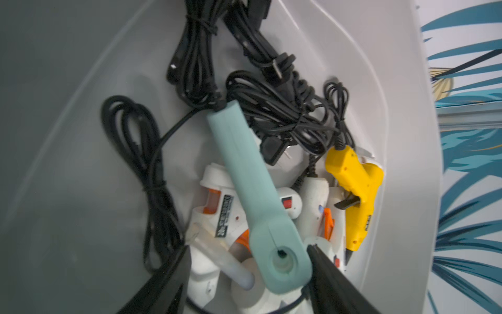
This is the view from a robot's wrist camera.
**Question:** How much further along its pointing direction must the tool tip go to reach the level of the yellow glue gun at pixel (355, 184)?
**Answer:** I'd say 110 millimetres.

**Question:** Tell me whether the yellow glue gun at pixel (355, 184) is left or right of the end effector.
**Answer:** Right, no doubt.

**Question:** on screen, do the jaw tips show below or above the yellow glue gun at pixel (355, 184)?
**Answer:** The jaw tips appear below the yellow glue gun at pixel (355, 184) in the image.

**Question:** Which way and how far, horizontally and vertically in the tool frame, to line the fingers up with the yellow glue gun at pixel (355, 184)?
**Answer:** It's 128 millimetres right and 35 millimetres down.

